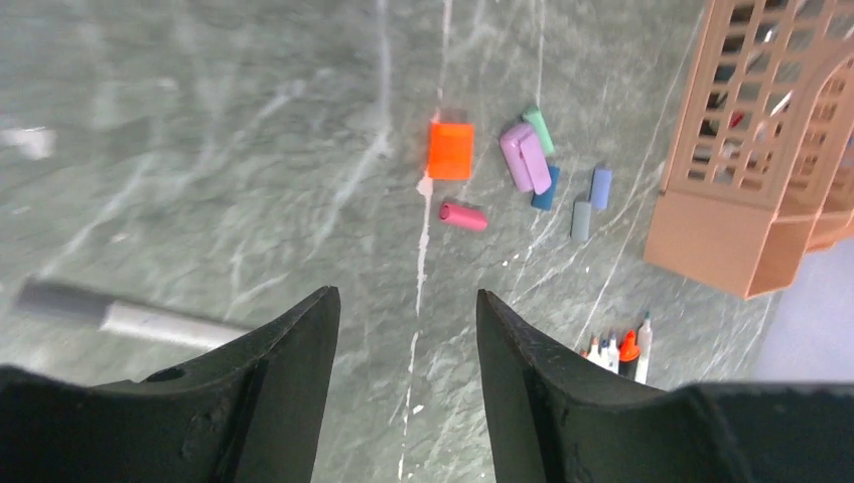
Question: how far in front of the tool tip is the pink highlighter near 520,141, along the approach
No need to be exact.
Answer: About 13 centimetres, forward only.

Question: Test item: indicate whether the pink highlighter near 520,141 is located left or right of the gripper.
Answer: Going by the photo, right.

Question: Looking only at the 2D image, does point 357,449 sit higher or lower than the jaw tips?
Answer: Point 357,449 is lower in the 2D image.

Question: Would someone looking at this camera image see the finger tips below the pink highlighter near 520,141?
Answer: Yes.

